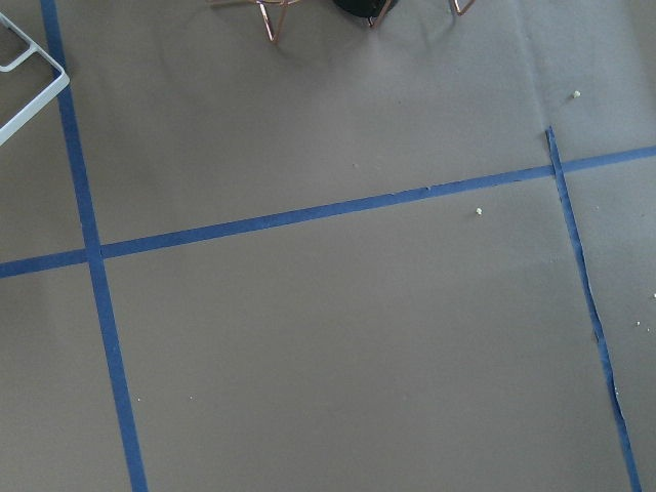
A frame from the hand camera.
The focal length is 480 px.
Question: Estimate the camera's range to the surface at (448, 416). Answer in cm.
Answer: 39.0 centimetres.

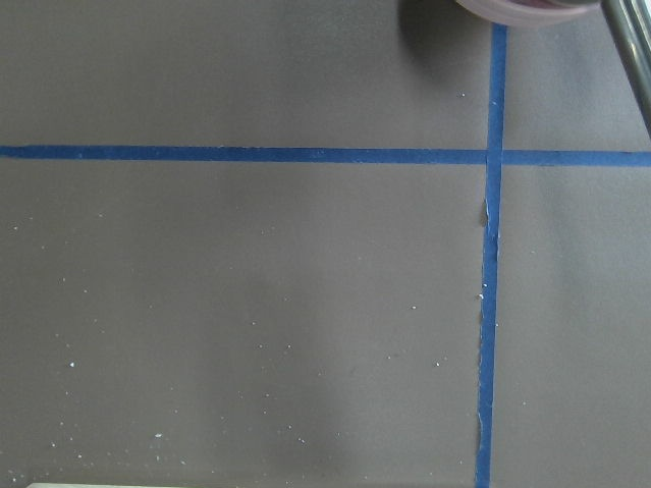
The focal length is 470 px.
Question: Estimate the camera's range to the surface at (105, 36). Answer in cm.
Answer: 32.8 centimetres.

